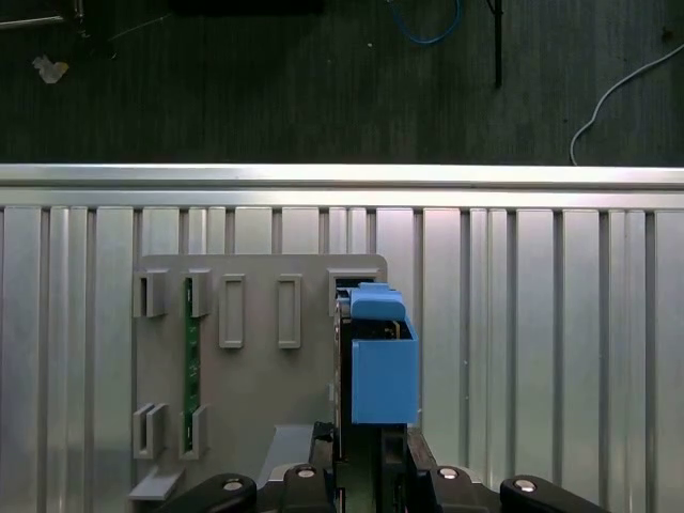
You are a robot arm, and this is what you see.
By my estimate, the green module near (192, 353) is 33 centimetres from the camera.
Taking depth into account, the spot at pixel (182, 235) and the spot at pixel (610, 381) are 38 centimetres apart.
The straight-line distance between the green module near (192, 353) and the spot at pixel (46, 227) is 17 centimetres.
Looking through the camera, the spot at pixel (421, 111) is about 117 centimetres away.
The z-distance from the camera to the spot at pixel (182, 235) is 36 centimetres.
The z-distance from the camera to the spot at pixel (46, 227) is 35 centimetres.
